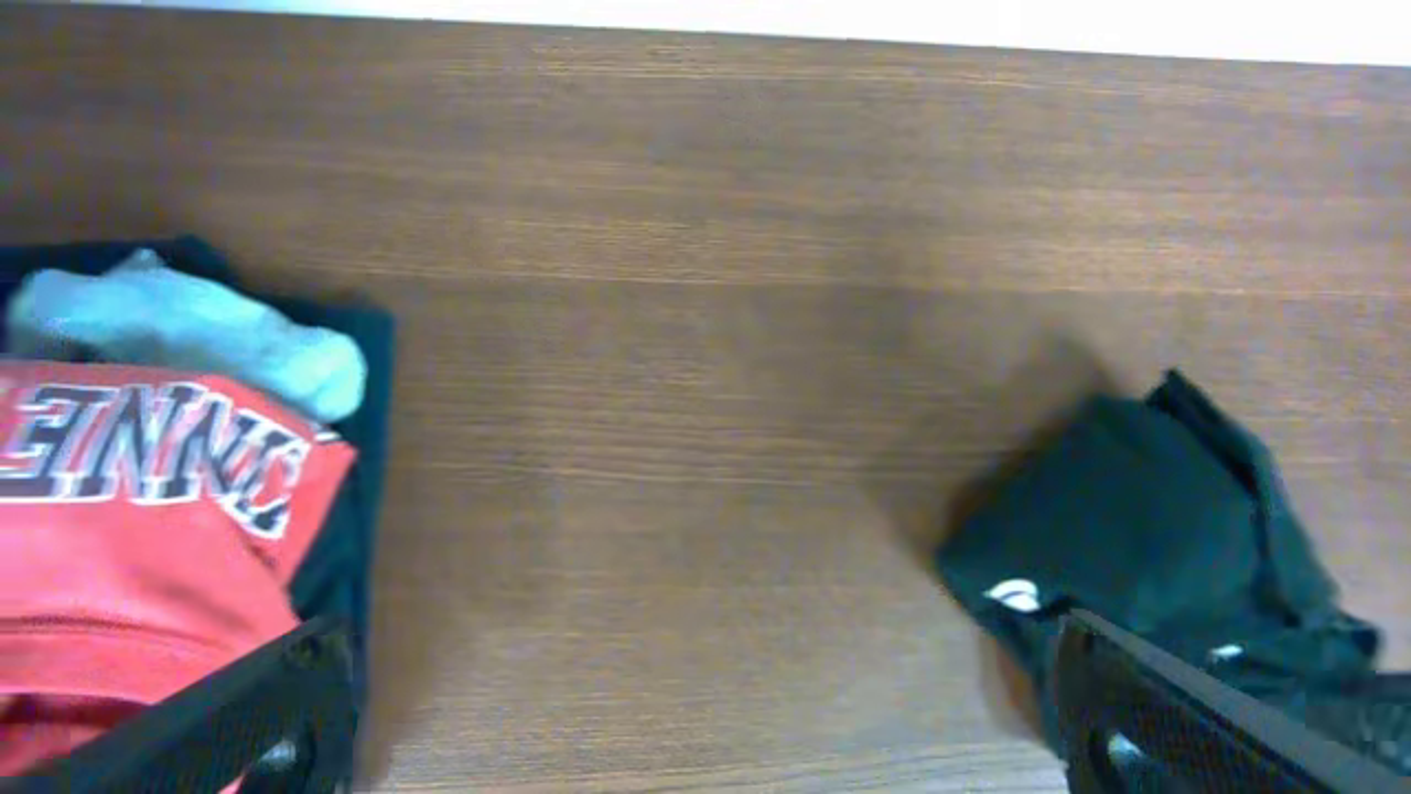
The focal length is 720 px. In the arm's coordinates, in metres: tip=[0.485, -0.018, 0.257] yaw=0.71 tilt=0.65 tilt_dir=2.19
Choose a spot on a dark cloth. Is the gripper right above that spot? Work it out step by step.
Dark cloth: pixel (1143, 526)
Spot straight below the gripper: (667, 565)
Error right in the picture ~ 0.211 m
Error up in the picture ~ 0.020 m
Picture right, in the arm's axes = (cos(yaw), sin(yaw)) = (cos(0.71), sin(0.71)) = (0.758, 0.652)
Picture up, in the arm's axes = (-sin(yaw), cos(yaw)) = (-0.652, 0.758)
Move = error right * picture right + error up * picture up = 0.211 * (0.758, 0.652) + 0.020 * (-0.652, 0.758) = (0.147, 0.153) m
Goal = tip + move = (0.485, -0.018) + (0.147, 0.153) = (0.632, 0.135) m
Distance to move = sqrt(0.147**2 + 0.153**2) = 0.212 m
Lined up (within 0.02 m)? 0.212 >= 0.02, so no
